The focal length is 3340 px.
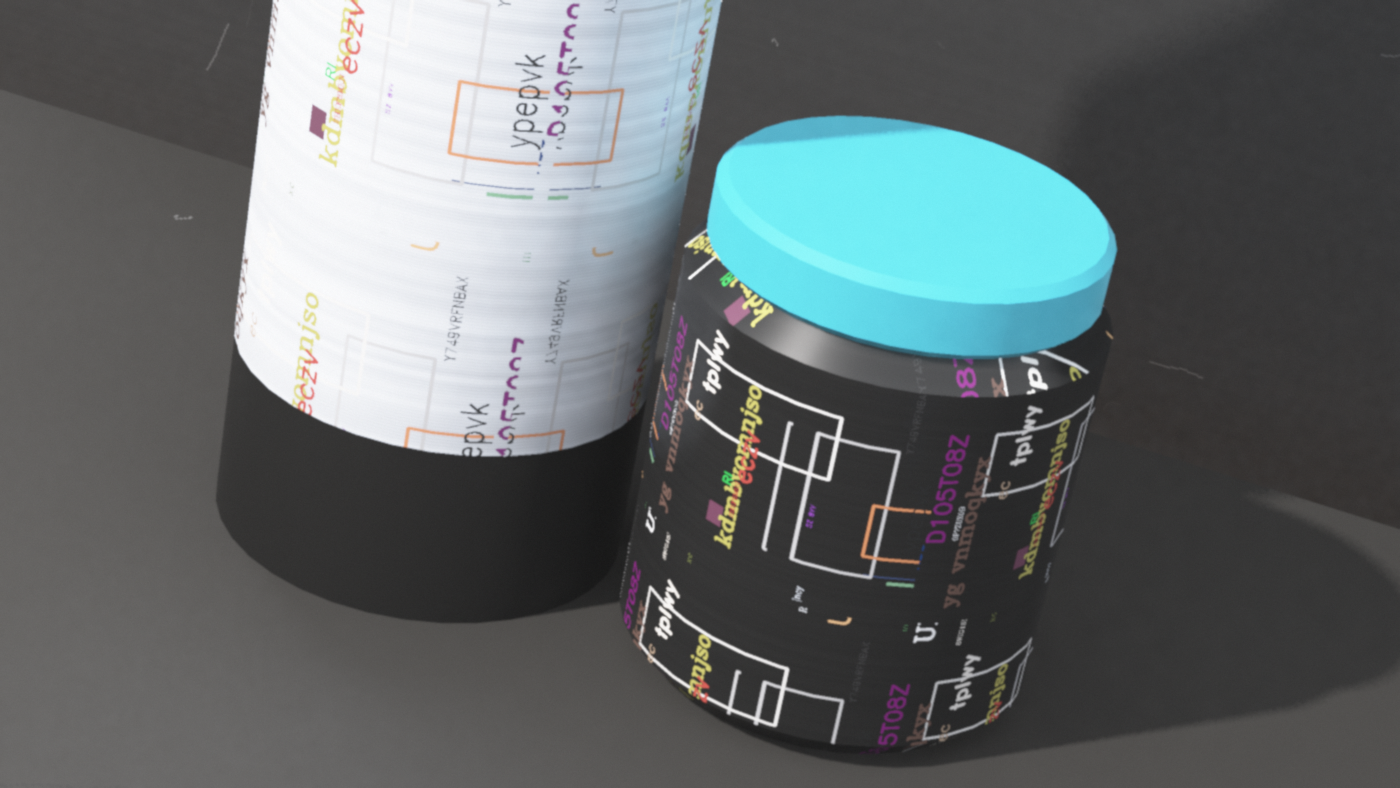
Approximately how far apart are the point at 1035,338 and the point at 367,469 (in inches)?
5.45

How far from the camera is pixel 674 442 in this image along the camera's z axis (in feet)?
2.155

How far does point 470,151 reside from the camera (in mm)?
634

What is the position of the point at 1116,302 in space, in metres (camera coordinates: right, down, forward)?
(0.107, -0.024, 0.860)

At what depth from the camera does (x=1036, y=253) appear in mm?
638

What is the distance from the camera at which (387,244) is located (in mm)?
646

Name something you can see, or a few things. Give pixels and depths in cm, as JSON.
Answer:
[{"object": "jar", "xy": [867, 432], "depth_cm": 62.7}]

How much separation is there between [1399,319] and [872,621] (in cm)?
24.5

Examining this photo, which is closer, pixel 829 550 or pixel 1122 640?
pixel 829 550

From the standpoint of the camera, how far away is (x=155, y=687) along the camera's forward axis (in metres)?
0.647

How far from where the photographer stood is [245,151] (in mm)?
929

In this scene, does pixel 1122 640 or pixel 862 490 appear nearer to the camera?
pixel 862 490

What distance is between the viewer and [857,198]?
0.646m

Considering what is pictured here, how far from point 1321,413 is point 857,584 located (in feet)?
0.817

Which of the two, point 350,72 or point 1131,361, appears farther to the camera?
point 1131,361

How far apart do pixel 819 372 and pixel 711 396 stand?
2.8 centimetres

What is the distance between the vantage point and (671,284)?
0.901m

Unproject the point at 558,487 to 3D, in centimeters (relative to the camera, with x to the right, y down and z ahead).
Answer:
(-2.9, 1.9, 68.0)
